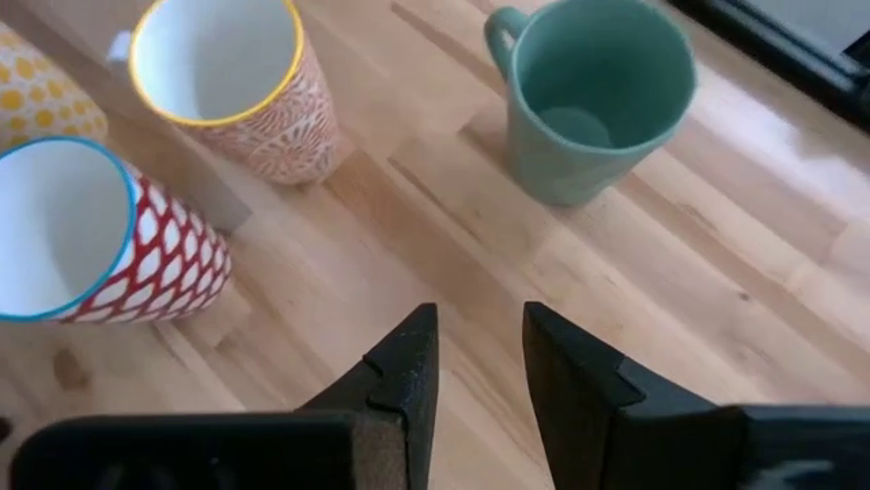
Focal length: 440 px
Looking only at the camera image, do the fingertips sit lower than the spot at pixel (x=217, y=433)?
No.
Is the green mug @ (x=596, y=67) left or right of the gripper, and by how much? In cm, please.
Maybe 7.8 centimetres right.
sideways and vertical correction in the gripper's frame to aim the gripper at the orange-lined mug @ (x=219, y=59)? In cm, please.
It's 12.8 centimetres left and 6.6 centimetres up in the gripper's frame.
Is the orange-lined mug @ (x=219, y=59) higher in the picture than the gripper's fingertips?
Yes.
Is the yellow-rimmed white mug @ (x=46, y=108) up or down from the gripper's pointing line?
It's up.
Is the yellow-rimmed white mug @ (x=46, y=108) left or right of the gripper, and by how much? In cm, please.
Maybe 25.3 centimetres left.
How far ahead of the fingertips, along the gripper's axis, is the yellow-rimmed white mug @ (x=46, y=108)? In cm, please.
About 18.4 centimetres.
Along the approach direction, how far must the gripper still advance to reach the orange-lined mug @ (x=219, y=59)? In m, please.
Something like 0.153 metres.
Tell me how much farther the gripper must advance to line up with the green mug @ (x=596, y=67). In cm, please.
18.2 centimetres from the fingertips.
